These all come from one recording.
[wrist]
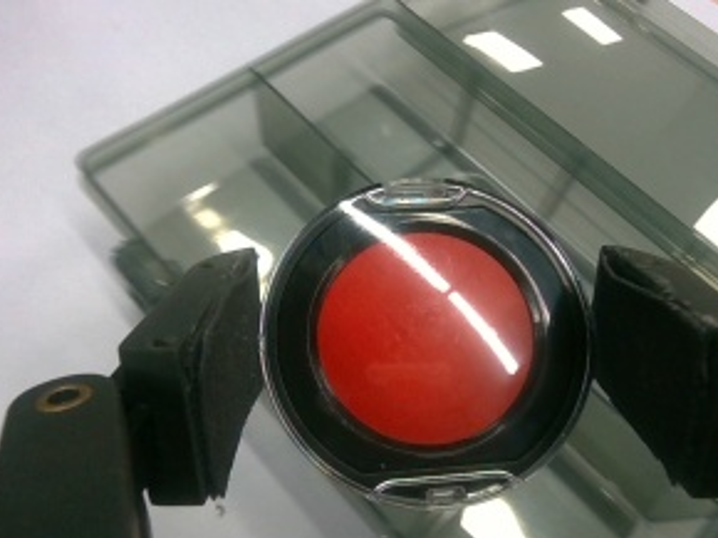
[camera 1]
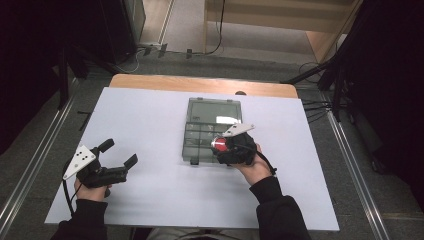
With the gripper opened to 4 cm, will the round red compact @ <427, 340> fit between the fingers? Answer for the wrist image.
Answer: nope
